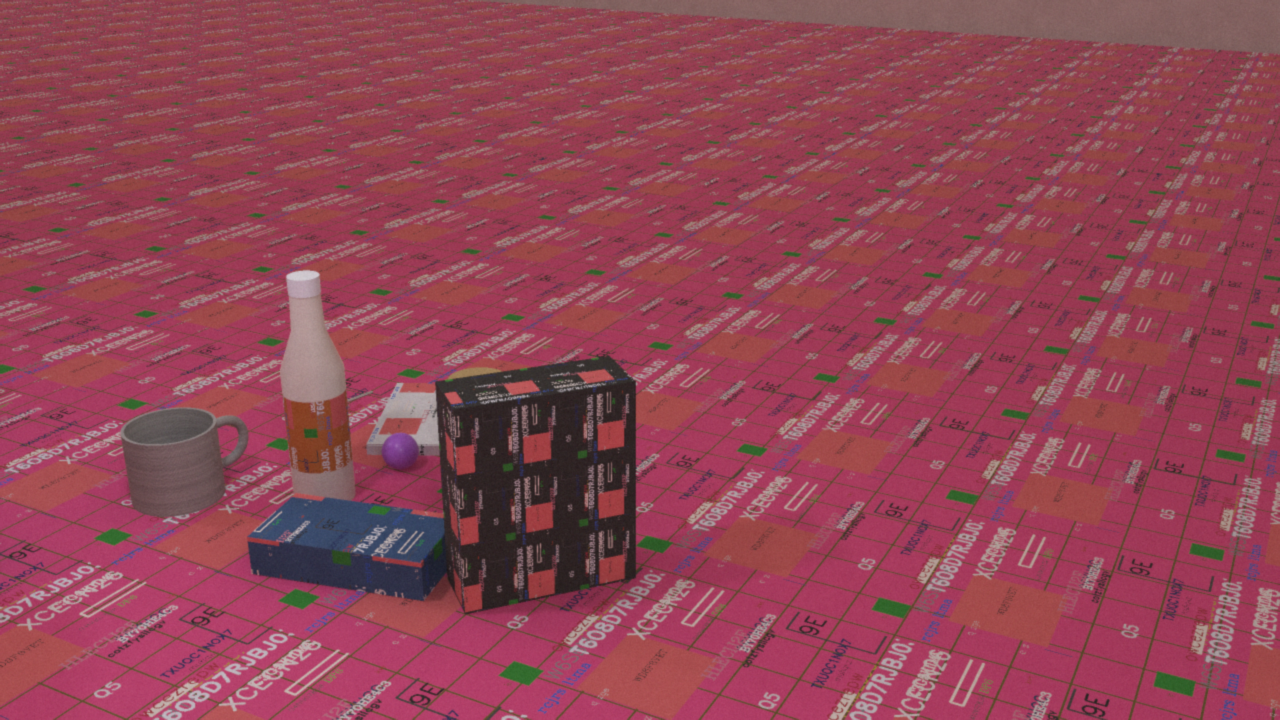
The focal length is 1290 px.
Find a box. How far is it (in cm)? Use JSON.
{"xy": [538, 481], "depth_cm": 107.3}
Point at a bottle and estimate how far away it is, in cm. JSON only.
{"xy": [315, 398], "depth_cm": 122.0}
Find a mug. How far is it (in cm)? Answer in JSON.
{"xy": [180, 464], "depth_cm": 123.5}
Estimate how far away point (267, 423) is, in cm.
145.1
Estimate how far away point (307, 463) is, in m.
1.244
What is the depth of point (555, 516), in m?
1.091
